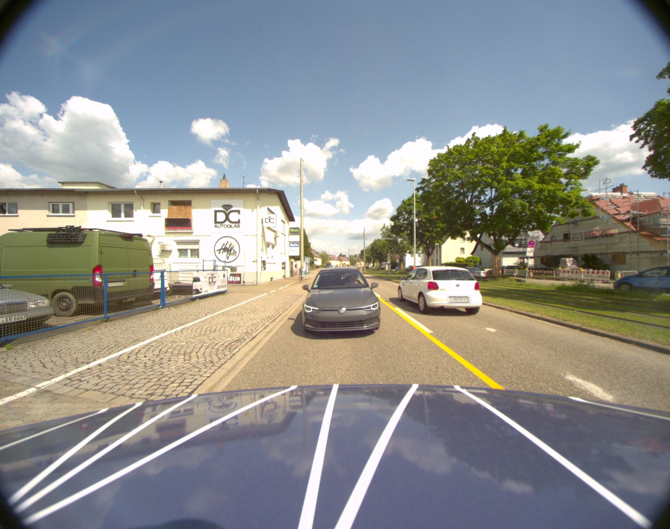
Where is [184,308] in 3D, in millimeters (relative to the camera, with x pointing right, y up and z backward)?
(-5630, -1551, -8749)

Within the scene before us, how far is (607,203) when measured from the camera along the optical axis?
86.9ft

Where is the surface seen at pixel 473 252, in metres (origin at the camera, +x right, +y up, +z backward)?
(29.18, 3.07, -50.14)

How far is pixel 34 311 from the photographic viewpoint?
5153 millimetres

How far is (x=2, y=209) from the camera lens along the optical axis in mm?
21398

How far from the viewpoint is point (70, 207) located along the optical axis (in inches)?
813

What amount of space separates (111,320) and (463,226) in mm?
26687

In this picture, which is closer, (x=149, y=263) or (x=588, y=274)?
(x=149, y=263)

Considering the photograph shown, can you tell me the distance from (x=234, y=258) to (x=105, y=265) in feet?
36.0

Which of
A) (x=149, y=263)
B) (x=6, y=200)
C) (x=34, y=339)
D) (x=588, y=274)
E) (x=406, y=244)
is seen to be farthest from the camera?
(x=406, y=244)

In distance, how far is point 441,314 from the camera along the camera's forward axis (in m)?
5.78

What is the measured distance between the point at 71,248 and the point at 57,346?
11.1ft

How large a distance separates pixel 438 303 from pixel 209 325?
6.16 metres

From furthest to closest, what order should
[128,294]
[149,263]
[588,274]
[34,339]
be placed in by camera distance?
[588,274], [149,263], [128,294], [34,339]

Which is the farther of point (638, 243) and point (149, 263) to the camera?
point (638, 243)

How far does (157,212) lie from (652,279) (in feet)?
99.8

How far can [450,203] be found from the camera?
22.3m

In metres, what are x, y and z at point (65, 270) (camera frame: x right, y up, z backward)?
(-7.57, -0.09, -6.58)

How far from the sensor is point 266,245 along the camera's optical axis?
19.3 metres

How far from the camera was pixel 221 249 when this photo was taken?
1776 centimetres

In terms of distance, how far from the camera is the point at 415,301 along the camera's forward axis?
24.8 feet

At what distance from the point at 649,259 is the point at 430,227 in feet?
73.0

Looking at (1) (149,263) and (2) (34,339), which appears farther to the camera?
(1) (149,263)
